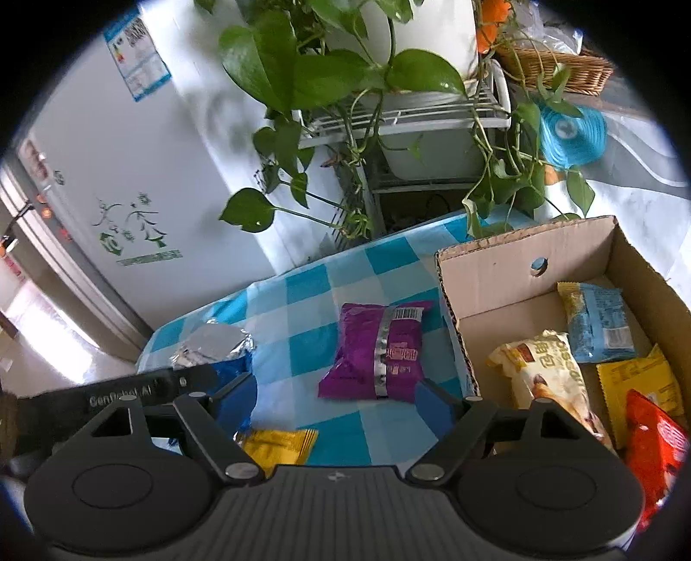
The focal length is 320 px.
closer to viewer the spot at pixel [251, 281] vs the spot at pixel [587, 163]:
The spot at pixel [587, 163]
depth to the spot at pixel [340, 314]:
32.3 cm
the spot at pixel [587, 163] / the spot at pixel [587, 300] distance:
21.0 cm
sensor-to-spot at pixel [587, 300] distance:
21.2 cm
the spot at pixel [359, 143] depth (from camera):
28.5 cm
